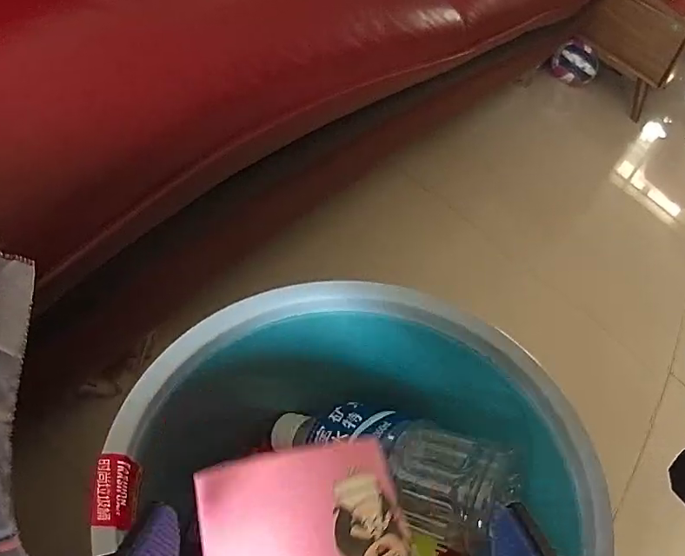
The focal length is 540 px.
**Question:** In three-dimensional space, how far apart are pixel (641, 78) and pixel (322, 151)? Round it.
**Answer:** 54 inches

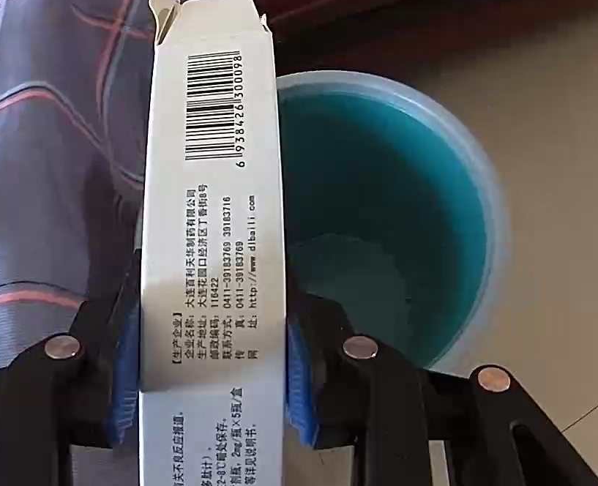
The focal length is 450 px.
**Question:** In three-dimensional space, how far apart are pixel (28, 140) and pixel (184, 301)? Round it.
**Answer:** 9 inches

